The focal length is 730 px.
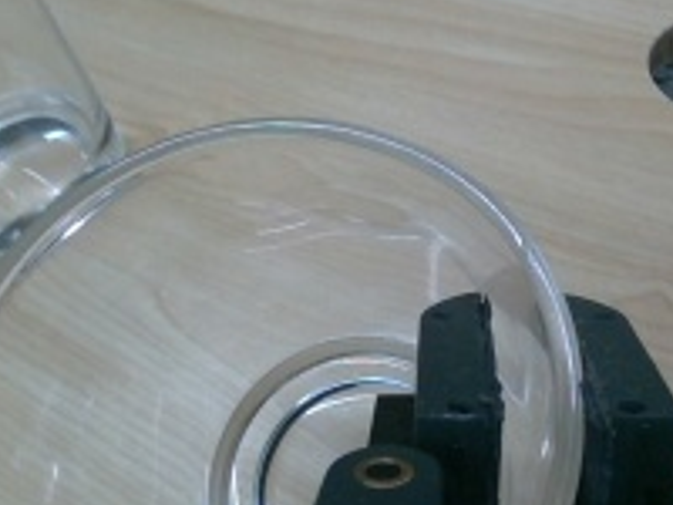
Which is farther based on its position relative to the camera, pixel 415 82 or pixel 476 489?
pixel 415 82

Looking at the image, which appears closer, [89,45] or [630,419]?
[630,419]

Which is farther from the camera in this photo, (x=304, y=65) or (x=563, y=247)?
(x=304, y=65)

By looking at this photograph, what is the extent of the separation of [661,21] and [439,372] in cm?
20.9

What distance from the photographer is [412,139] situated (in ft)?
0.778

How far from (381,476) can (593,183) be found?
16.2cm

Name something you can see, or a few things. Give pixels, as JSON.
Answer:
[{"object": "clear round drinking glass", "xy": [166, 395]}]

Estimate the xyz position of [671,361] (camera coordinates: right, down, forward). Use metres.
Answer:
(0.085, 0.027, 0.173)

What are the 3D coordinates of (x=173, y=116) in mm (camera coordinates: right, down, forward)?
(-54, -46, 268)

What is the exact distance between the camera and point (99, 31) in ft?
1.004

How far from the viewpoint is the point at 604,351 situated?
0.087 metres

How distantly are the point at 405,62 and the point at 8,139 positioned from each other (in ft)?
0.410

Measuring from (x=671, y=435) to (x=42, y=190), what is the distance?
203 mm

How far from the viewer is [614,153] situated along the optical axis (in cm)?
21.5

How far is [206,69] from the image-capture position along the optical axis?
28.0cm

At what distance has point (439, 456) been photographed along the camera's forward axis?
0.250 ft

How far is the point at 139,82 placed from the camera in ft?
0.928

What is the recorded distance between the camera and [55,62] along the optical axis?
22.8cm
